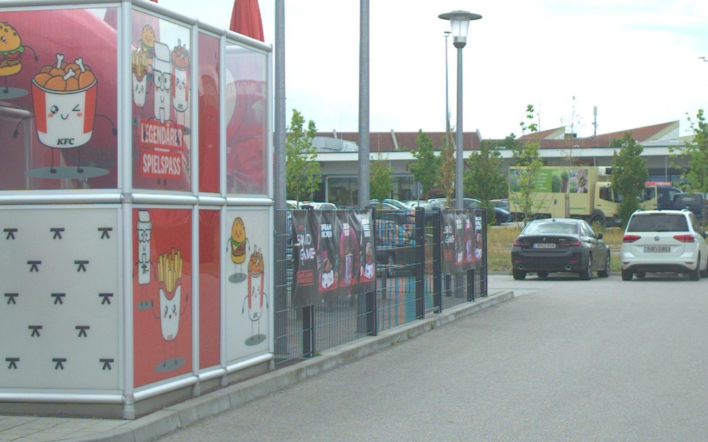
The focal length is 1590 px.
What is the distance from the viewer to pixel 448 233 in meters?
19.2

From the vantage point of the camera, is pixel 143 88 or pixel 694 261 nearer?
pixel 143 88

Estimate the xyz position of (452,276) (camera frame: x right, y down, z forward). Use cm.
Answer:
(119, 67, 1930)

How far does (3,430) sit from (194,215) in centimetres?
199

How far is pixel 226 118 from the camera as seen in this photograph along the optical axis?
11150 millimetres

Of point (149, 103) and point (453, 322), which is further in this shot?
point (453, 322)

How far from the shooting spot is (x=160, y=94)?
10.4m

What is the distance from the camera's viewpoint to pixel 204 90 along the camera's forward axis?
10640mm

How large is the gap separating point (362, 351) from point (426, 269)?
12.2 feet

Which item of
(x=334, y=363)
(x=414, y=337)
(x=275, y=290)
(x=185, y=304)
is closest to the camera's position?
(x=185, y=304)

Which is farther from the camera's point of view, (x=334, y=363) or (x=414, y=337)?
(x=414, y=337)

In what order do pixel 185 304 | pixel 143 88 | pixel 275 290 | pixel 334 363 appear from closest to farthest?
1. pixel 143 88
2. pixel 185 304
3. pixel 275 290
4. pixel 334 363

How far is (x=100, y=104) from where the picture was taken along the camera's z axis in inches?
378

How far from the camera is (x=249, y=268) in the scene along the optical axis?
38.2 ft

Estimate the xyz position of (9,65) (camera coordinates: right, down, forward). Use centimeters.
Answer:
(-211, -95, 973)

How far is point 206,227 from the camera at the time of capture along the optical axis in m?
10.7

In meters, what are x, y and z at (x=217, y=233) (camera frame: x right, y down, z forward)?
(-0.94, 0.08, 10.95)

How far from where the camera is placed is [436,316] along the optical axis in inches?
732

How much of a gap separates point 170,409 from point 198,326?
2.34 ft

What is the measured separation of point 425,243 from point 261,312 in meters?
6.08

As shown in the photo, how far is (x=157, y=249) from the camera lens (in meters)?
9.88

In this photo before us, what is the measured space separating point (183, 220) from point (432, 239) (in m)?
8.13

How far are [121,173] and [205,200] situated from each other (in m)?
0.58
